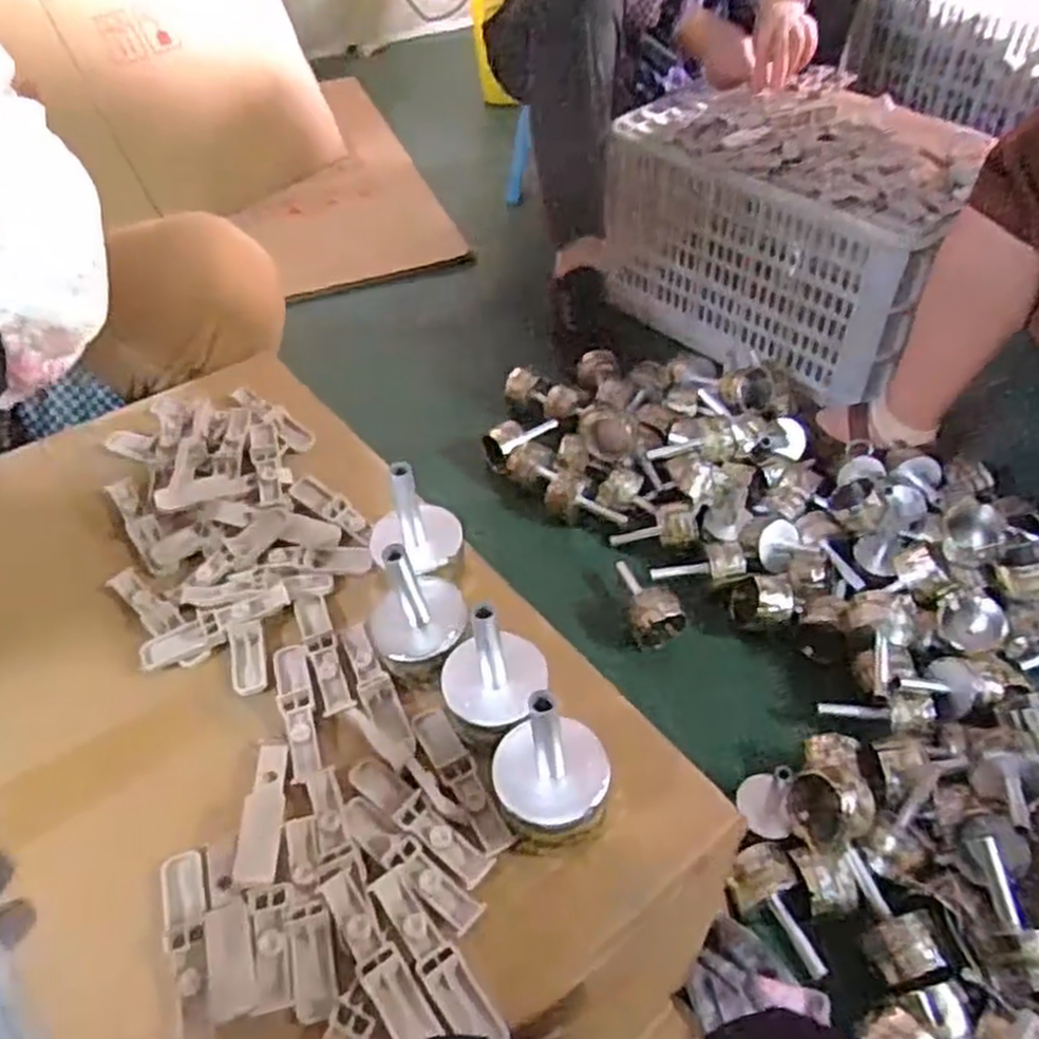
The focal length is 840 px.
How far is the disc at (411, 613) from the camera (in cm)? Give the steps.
Edges: (401, 545), (401, 678)
True size ≈ 8.1 cm
Size in the image = 678 - 545 = 133 px
Depth = focal length × true size / size in the image = 840 × 8.1 / 133 = 51.2 cm
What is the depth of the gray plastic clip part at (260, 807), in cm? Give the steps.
Edges: (274, 744), (251, 887)
True size ≈ 8.0 cm
Size in the image = √((274 - 251)² + (887 - 744)²) = 145 px
Depth = focal length × true size / size in the image = 840 × 8.0 / 145 = 46.3 cm
